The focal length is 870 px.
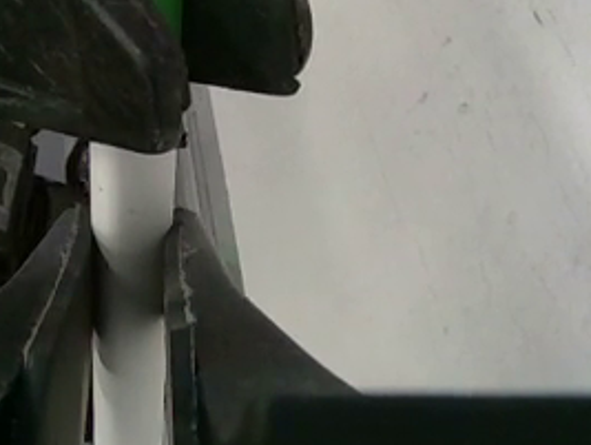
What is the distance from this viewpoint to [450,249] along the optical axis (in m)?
0.34

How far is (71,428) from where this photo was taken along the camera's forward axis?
0.10 meters

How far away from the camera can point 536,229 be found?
321mm

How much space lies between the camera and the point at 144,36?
9.2 centimetres

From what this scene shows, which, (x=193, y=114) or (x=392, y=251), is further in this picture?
(x=193, y=114)

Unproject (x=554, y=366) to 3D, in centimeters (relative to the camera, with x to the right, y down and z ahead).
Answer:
(8.3, 4.6, 30.3)

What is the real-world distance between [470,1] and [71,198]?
0.23m

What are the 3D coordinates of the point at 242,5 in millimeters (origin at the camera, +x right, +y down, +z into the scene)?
(-6, -26, 101)

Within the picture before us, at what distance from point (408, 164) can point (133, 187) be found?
0.26m

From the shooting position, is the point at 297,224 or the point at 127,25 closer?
the point at 127,25

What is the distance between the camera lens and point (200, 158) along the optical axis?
47.5cm

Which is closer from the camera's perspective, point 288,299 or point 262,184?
point 288,299

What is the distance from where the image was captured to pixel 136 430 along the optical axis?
0.515ft

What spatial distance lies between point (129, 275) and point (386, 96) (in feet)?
0.90

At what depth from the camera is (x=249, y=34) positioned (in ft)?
0.33

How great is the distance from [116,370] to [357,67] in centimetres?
28.6

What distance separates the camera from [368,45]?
16.08 inches
